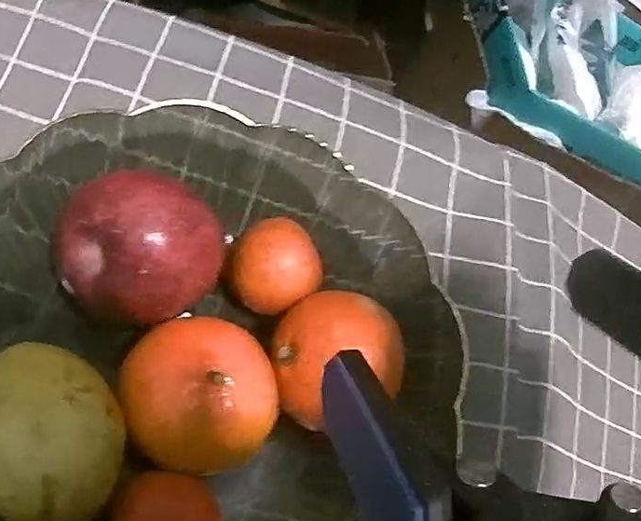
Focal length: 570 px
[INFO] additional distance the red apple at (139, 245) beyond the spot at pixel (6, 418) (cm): 4.8
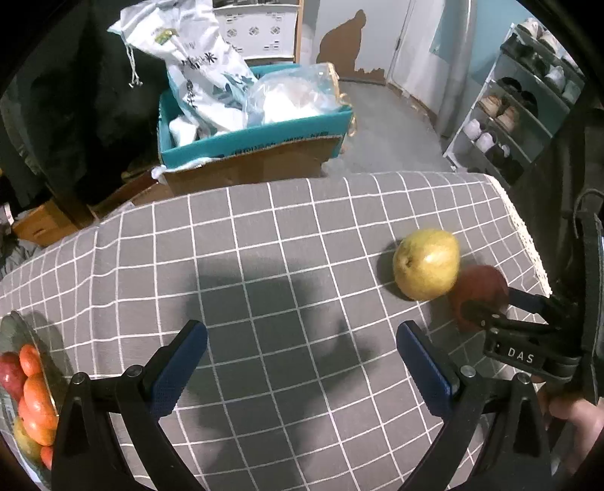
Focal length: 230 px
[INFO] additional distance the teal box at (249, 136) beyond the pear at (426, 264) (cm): 15.9
